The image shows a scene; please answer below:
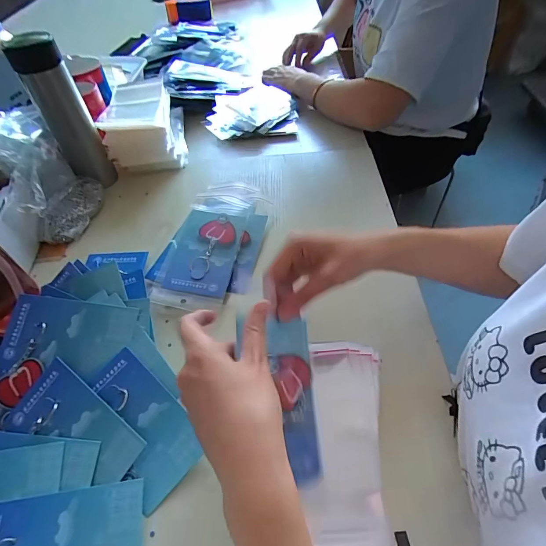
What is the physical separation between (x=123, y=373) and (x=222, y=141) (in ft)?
1.756

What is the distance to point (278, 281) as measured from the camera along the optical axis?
0.337m

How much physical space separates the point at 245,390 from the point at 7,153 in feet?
1.818

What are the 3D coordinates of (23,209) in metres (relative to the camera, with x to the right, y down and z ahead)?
(-0.345, -0.089, 0.486)

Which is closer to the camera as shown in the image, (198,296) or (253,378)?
(253,378)

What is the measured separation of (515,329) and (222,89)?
3.034 feet

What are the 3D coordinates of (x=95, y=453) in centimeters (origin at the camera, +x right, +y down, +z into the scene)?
(-16.2, 16.4, 32.1)

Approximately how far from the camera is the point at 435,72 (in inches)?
27.09

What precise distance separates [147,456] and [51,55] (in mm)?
535

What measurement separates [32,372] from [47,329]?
0.147 ft

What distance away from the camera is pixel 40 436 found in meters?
0.332

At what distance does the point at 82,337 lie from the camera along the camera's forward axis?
377 mm

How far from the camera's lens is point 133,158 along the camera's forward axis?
624 millimetres

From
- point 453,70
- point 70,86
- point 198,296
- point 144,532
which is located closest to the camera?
point 144,532

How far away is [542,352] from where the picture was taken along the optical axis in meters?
0.217

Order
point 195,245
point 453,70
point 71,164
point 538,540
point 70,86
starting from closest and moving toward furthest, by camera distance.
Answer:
point 538,540
point 195,245
point 70,86
point 71,164
point 453,70

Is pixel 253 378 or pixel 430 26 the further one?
pixel 430 26

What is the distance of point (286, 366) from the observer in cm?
30.8

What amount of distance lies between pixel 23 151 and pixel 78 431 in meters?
0.446

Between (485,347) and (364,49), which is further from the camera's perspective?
(364,49)

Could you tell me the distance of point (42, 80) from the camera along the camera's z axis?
50.2 centimetres

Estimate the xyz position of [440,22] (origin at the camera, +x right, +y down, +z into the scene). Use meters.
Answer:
(0.292, -0.435, 0.611)

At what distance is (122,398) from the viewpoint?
348 millimetres
